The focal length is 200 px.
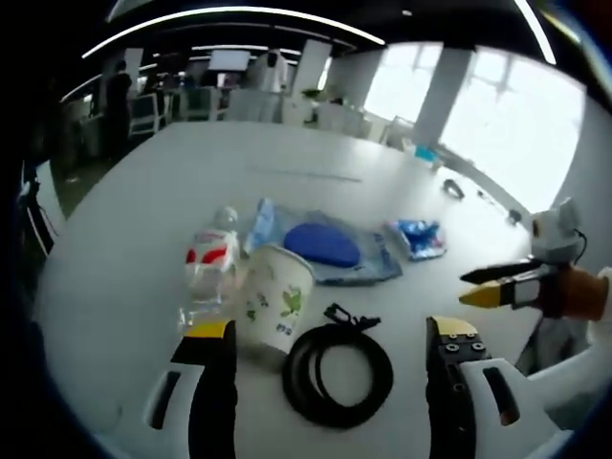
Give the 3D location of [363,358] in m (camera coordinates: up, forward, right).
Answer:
(-0.128, 0.181, 0.040)

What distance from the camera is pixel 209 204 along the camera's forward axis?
30.3 cm

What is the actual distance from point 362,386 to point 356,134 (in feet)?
5.707

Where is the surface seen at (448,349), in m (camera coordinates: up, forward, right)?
(-0.052, 0.069, 0.056)

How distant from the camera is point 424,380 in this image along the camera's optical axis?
0.549ft

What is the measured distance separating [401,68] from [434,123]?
155.8 cm

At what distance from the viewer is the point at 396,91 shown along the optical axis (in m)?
2.858

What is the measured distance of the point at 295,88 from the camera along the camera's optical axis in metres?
4.079

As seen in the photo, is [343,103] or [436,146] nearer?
[436,146]

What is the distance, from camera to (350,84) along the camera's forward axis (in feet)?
12.892

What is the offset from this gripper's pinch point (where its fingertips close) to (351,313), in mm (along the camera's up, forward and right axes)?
(-40, 99, 32)

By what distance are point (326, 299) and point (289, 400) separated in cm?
12.4

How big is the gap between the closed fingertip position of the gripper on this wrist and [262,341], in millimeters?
51

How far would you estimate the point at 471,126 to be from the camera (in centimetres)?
178.1

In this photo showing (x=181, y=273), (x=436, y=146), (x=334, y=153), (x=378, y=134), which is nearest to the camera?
(x=181, y=273)

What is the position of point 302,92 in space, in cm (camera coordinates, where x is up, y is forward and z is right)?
(248.6, 288.3, -40.1)

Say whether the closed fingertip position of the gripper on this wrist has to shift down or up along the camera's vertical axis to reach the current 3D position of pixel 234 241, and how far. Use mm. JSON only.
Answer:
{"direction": "up", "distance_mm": 44}

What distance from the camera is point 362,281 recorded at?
0.261 metres

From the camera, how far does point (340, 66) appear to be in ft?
13.603

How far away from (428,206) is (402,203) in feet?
0.404

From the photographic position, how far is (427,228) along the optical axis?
37.4 centimetres

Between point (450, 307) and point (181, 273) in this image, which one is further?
point (450, 307)

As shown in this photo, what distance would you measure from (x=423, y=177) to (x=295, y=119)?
2.507 metres

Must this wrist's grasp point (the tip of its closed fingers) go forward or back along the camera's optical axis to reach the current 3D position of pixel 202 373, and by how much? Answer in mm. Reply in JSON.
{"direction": "back", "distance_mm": 70}

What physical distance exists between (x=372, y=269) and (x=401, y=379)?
0.496ft

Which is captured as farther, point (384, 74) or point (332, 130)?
point (384, 74)

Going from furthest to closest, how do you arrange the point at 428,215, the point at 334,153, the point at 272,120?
the point at 272,120, the point at 334,153, the point at 428,215
